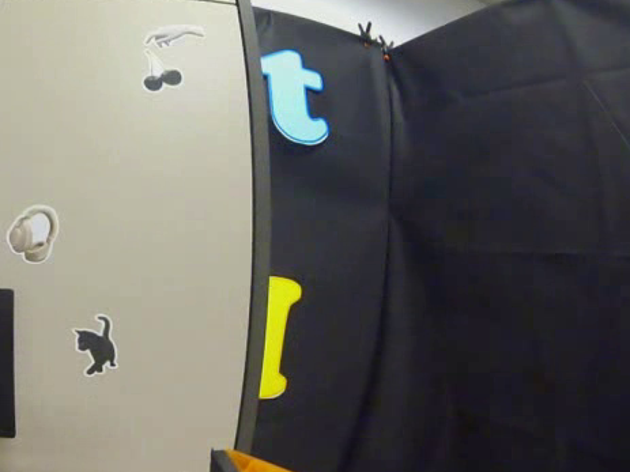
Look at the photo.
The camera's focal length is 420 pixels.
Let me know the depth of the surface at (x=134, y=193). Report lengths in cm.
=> 32.6
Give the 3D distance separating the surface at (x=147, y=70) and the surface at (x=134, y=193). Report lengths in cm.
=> 14.3
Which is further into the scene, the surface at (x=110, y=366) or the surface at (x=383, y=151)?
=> surface at (x=383, y=151)
